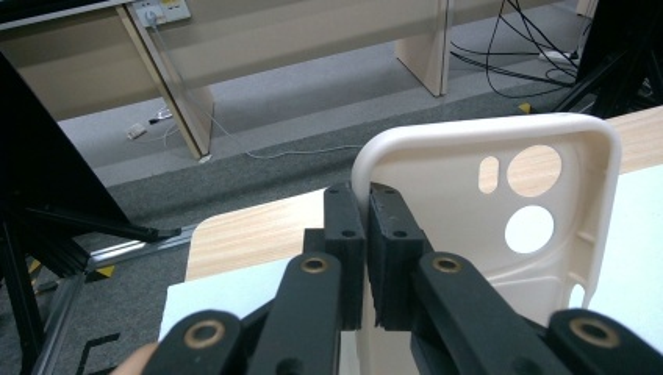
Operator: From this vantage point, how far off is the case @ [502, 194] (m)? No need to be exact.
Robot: 0.11 m.
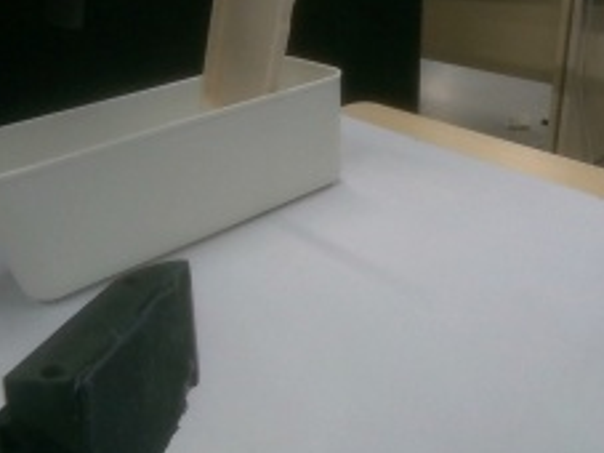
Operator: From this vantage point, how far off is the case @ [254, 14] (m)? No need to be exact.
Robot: 0.45 m.
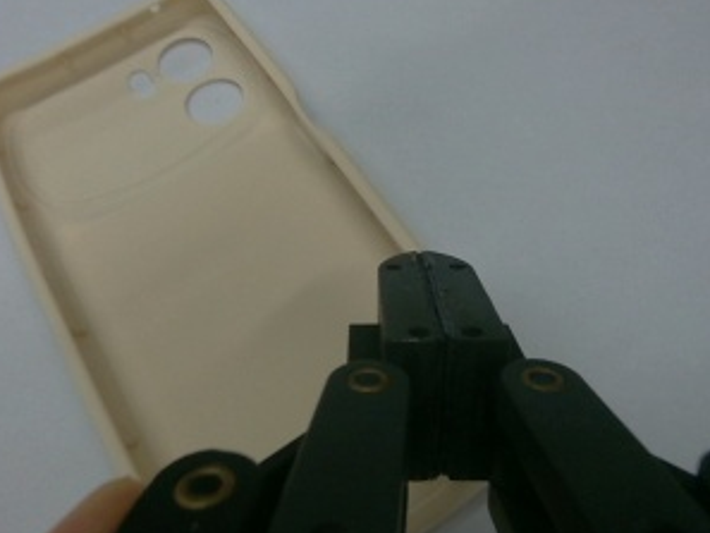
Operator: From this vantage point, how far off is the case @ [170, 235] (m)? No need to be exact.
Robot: 0.14 m.
